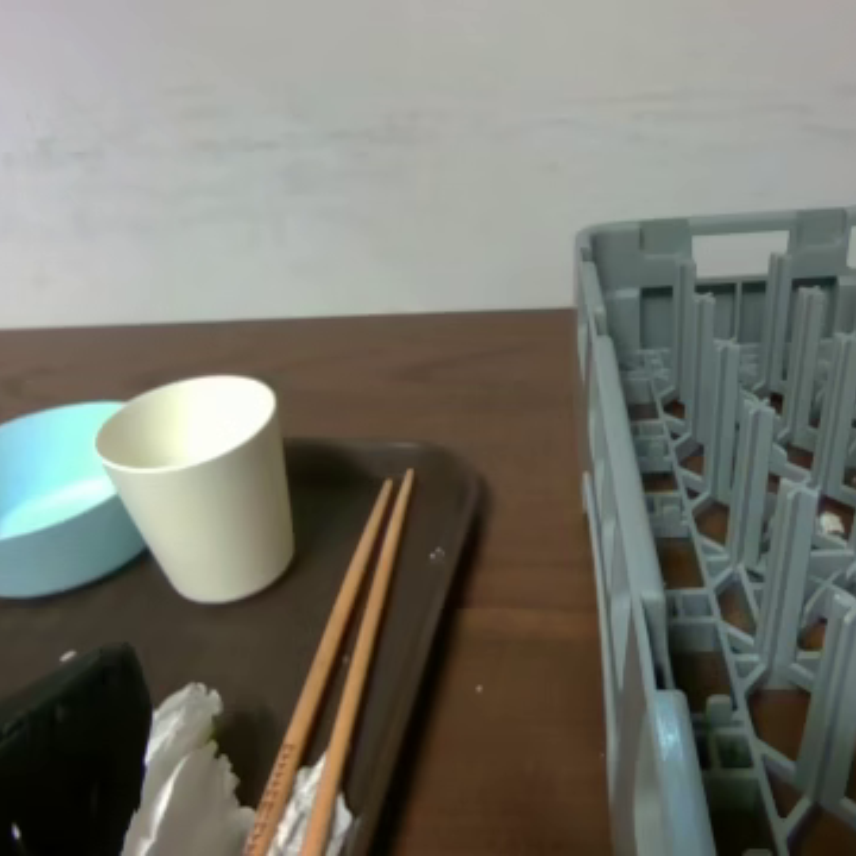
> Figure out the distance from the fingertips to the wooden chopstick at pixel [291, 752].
21.0 cm
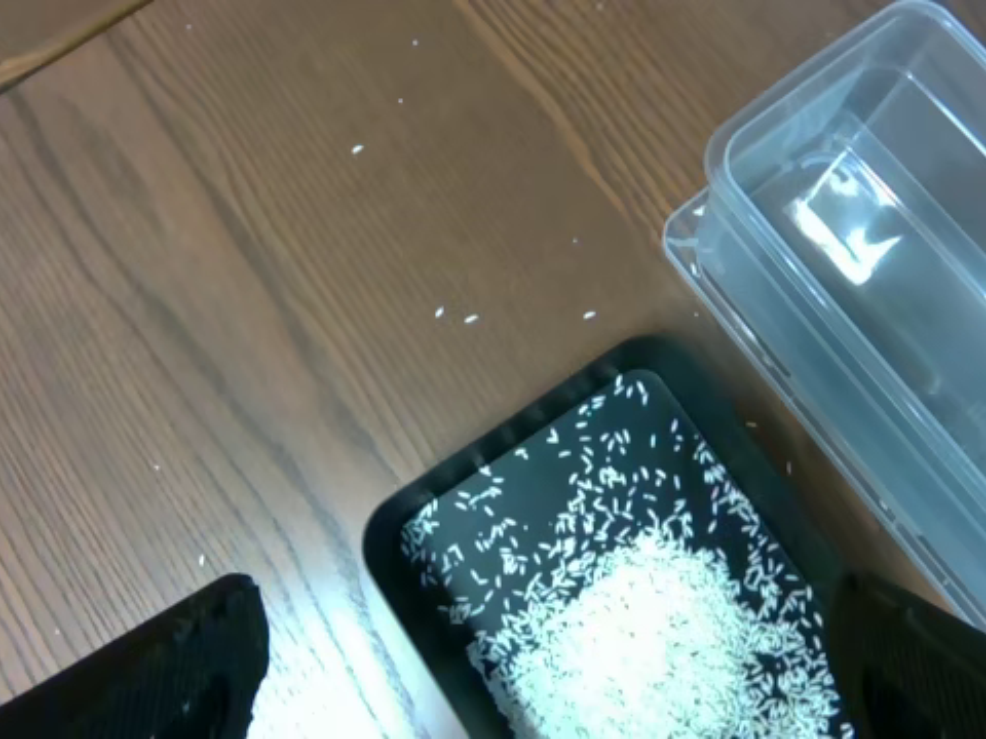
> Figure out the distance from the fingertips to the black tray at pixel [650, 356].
28.8 cm
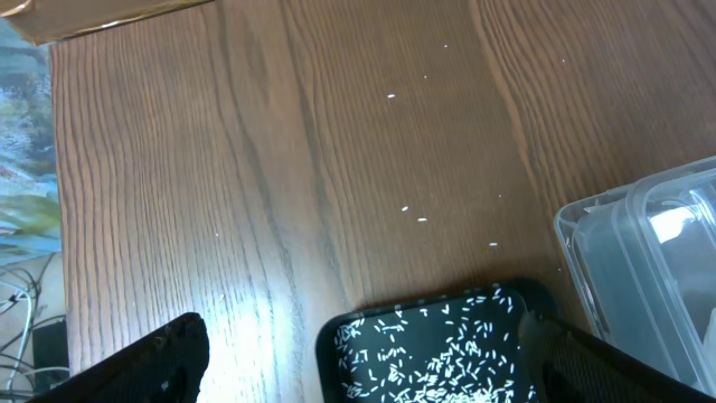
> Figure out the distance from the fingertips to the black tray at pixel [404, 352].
23.6 cm
